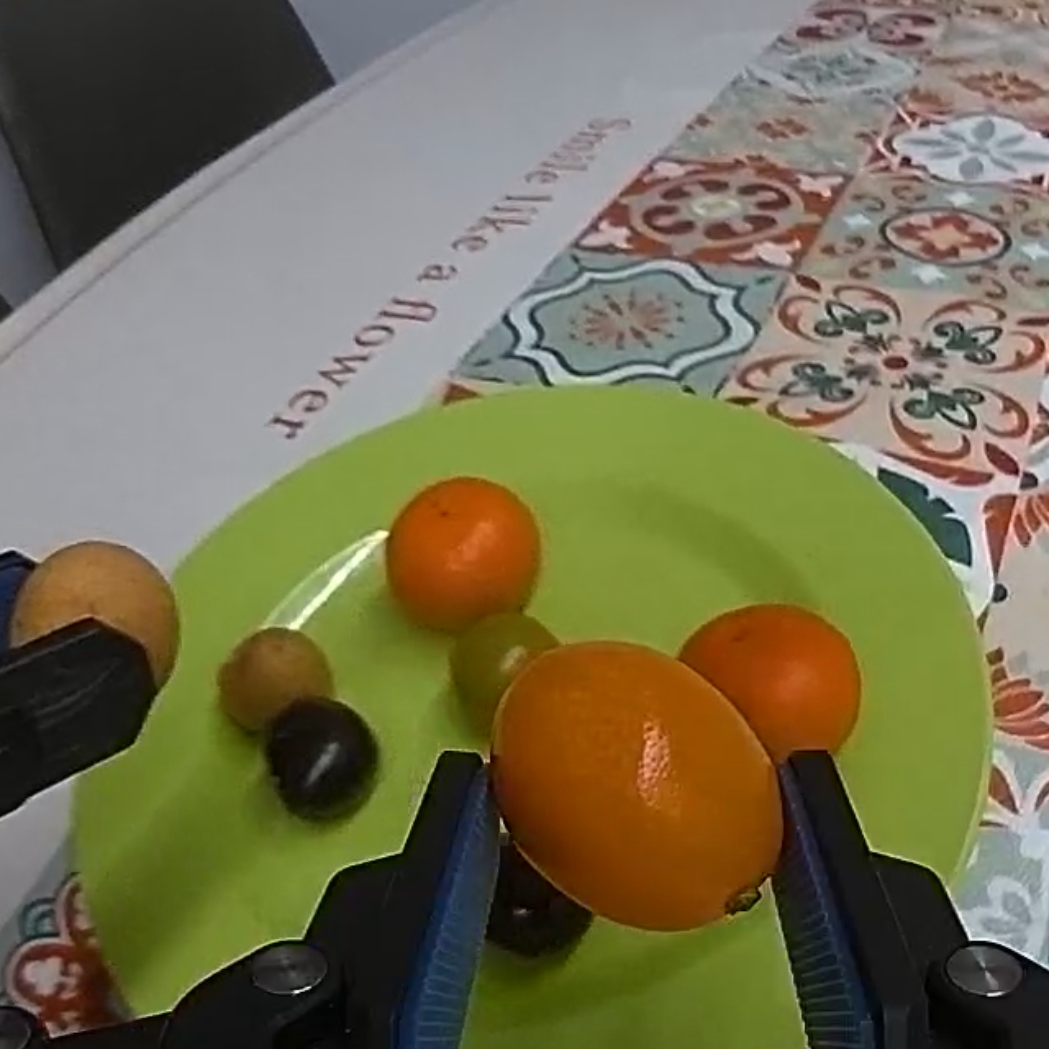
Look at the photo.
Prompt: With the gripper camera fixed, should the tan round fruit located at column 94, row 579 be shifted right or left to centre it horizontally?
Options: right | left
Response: right

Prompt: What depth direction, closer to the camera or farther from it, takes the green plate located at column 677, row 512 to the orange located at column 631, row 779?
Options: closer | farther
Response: closer

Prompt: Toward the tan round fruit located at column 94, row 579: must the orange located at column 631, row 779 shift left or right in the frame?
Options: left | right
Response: left

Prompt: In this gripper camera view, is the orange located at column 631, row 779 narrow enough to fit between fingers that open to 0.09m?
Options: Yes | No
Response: Yes

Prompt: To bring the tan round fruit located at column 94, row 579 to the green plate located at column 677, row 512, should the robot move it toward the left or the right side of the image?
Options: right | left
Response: right

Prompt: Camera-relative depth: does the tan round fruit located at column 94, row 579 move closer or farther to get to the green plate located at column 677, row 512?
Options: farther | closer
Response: farther

